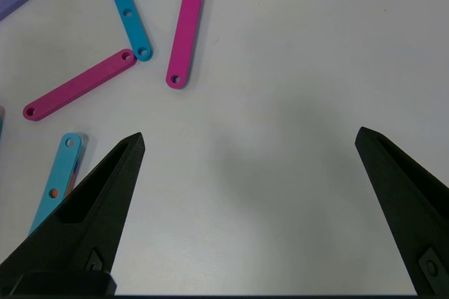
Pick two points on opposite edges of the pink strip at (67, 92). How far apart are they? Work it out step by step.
Actual span ≈ 12.7 cm
Endpoints: (25, 117), (133, 54)
Span in the image = √((133 − 25)² + (117 − 54)²) = 125 px
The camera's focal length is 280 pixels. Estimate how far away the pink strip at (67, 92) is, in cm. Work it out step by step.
Depth = focal length × actual span ÷ span in the image = 280 × 12.7 ÷ 125 = 28.4 cm
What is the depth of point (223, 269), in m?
0.247
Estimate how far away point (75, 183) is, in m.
0.270
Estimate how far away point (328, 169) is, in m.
0.261
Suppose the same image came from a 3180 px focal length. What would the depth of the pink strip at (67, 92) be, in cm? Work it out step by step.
Depth = focal length × actual span ÷ span in the image = 3180 × 12.7 ÷ 125 = 323.1 cm
